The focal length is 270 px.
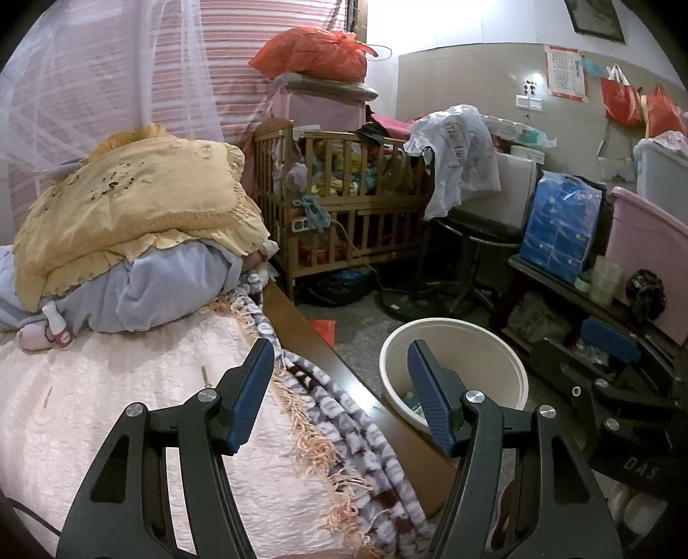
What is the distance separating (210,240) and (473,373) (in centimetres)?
58.8

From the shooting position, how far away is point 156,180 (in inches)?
16.12

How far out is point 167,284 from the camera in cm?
38.0

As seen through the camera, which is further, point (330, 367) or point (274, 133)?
point (274, 133)

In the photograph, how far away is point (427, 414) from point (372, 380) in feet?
2.949

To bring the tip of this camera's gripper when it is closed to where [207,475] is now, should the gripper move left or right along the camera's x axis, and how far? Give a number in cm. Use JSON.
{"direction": "left", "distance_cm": 3.3}

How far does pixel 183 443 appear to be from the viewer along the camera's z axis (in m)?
0.055

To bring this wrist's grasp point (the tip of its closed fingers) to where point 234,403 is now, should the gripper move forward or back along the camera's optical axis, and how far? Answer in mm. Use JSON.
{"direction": "back", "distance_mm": 54}

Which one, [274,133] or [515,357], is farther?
[274,133]

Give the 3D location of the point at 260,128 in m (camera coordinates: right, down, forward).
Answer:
(-0.423, -0.809, 1.197)

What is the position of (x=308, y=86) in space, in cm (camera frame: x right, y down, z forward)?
(-14.6, -91.0, 99.3)

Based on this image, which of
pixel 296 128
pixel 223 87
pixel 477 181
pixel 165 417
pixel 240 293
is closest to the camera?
pixel 165 417

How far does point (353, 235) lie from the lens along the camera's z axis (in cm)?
121.6

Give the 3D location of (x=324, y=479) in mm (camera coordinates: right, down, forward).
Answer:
(-17, 205, 219)

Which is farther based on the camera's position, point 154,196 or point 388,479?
point 154,196

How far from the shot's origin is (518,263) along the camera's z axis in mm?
859

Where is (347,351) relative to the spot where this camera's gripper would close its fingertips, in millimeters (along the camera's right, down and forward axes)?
(30, 248, 925)

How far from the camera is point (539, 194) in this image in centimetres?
75.6

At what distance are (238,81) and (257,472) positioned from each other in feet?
5.743

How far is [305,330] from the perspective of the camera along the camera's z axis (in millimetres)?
459

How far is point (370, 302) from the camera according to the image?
1.376 metres

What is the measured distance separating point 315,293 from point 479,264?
0.908 meters

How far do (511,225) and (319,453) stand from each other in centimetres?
120.9

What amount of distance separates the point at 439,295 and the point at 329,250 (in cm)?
65.6

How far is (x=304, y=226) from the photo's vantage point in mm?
1031

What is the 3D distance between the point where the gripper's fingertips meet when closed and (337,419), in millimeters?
197

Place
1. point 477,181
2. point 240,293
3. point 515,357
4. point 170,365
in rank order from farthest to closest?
point 477,181, point 240,293, point 515,357, point 170,365
